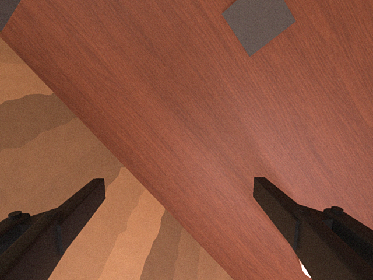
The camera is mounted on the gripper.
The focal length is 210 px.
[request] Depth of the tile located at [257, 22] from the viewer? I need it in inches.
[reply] 11.2 inches
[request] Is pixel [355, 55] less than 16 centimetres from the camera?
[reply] no
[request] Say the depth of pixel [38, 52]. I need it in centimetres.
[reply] 35.0 centimetres
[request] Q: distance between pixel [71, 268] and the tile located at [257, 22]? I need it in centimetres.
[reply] 39.3 centimetres
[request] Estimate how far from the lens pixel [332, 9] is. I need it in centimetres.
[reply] 26.9 centimetres
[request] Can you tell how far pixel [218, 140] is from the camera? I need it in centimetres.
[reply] 36.4 centimetres
